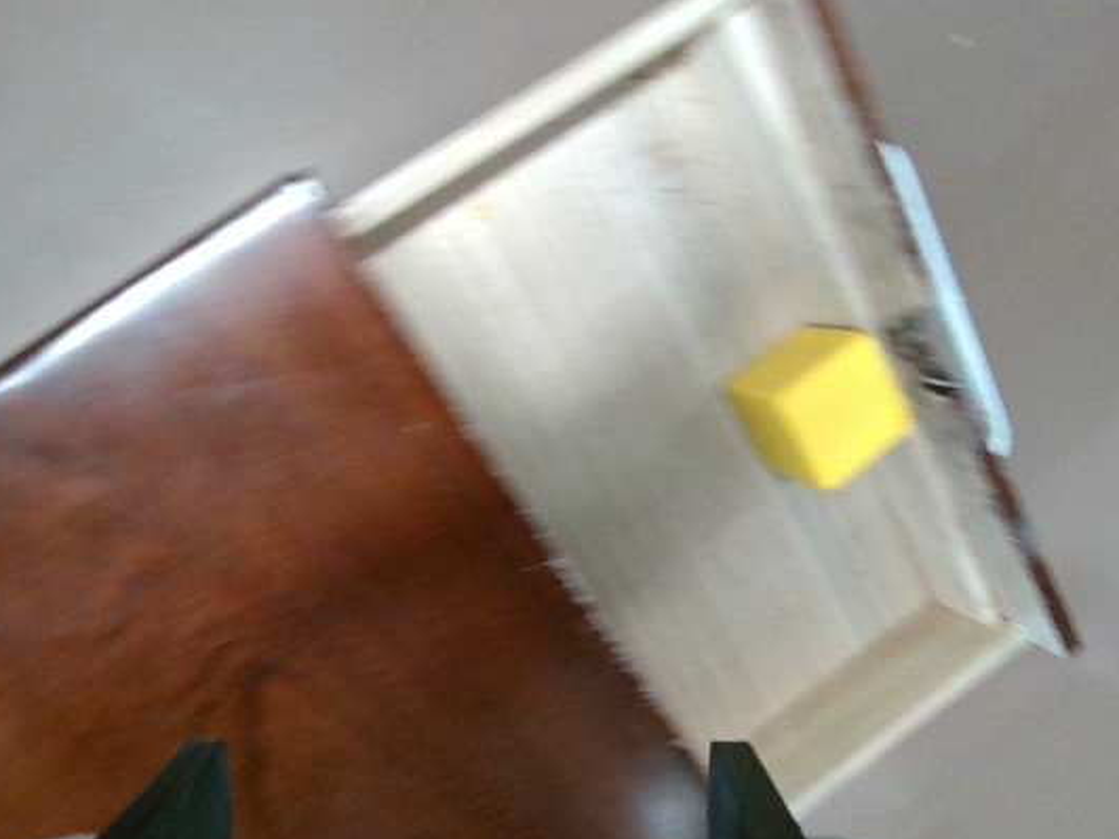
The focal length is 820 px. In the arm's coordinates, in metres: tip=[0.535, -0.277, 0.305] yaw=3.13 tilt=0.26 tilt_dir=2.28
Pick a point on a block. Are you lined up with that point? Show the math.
Block: pixel (820, 403)
Spot straight below the gripper: (430, 570)
Error right in the picture ≈ 0.165 m
Error up in the picture ≈ 0.033 m
Picture right, in the arm's axes = (cos(yaw), sin(yaw)) = (cos(3.13), sin(3.13)) = (-1.000, 0.012)
Picture up, in the arm's axes = (-sin(yaw), cos(yaw)) = (-0.012, -1.000)
Move = error right · picture right + error up · picture up = 0.165 · (-1.000, 0.012) + 0.033 · (-0.012, -1.000) = (-0.165, -0.031) m
Goal = tip + move = (0.535, -0.277) + (-0.165, -0.031) = (0.370, -0.308) m
Distance to move = √((-0.165)² + (-0.031)²) = 0.168 m
Lined up (within 0.02 m)? 0.168 ≥ 0.02, so no
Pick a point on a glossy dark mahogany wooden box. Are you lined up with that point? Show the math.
Glossy dark mahogany wooden box: pixel (211, 517)
Spot straight below the gripper: (430, 570)
Error right in the picture ≈ -0.064 m
Error up in the picture ≈ 0.024 m
Picture right, in the arm's axes = (cos(yaw), sin(yaw)) = (cos(3.13), sin(3.13)) = (-1.000, 0.012)
Picture up, in the arm's axes = (-sin(yaw), cos(yaw)) = (-0.012, -1.000)
Move = error right · picture right + error up · picture up = -0.064 · (-1.000, 0.012) + 0.024 · (-0.012, -1.000) = (0.064, -0.025) m
Goal = tip + move = (0.535, -0.277) + (0.064, -0.025) = (0.599, -0.302) m
Distance to move = √(0.064² + (-0.025)²) = 0.069 m
Lined up (within 0.02 m)? 0.069 ≥ 0.02, so no
